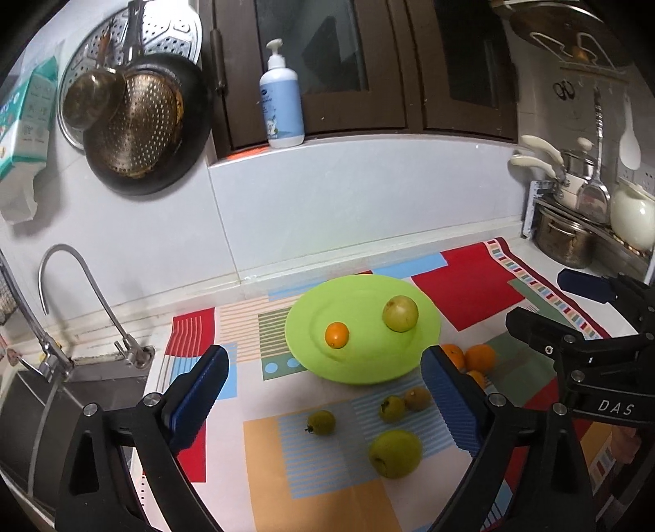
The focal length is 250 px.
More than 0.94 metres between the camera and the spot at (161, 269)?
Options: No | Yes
No
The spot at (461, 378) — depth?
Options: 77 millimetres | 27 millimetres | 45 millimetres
77 millimetres
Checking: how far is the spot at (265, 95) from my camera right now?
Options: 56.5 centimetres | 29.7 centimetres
29.7 centimetres
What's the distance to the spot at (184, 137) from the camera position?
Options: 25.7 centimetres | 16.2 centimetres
25.7 centimetres
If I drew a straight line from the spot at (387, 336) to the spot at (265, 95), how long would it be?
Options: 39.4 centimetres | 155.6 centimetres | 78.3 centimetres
39.4 centimetres
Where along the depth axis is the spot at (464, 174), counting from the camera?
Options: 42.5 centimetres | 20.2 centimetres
42.5 centimetres
